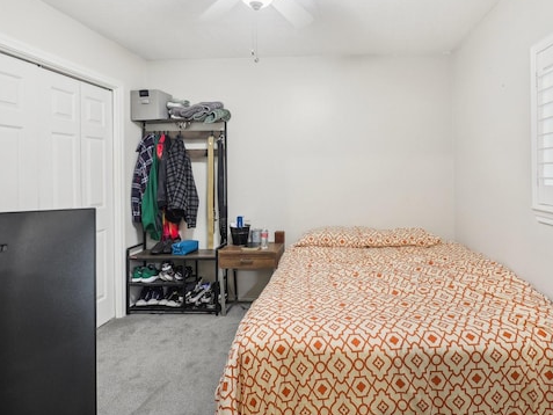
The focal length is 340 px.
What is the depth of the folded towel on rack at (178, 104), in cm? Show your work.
Edges: (166, 105), (190, 102)
Actual size: about 23.4 cm
Apparent size = sqrt((190 - 166)^2 + (105 - 102)^2) = 24 px
Depth = focal length * actual size / apparent size = 340 * 23.4 / 24 = 331.5 cm
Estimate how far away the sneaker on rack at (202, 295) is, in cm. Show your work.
Edges: (199, 283), (199, 305)
Actual size: about 20.0 cm
Apparent size = 305 - 283 = 22 px
Depth = focal length * actual size / apparent size = 340 * 20.0 / 22 = 309.1 cm
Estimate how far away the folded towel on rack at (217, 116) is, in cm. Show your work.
Edges: (204, 118), (231, 116)
Actual size: about 25.7 cm
Apparent size = sqrt((231 - 204)^2 + (118 - 116)^2) = 27 px
Depth = focal length * actual size / apparent size = 340 * 25.7 / 27 = 323.6 cm
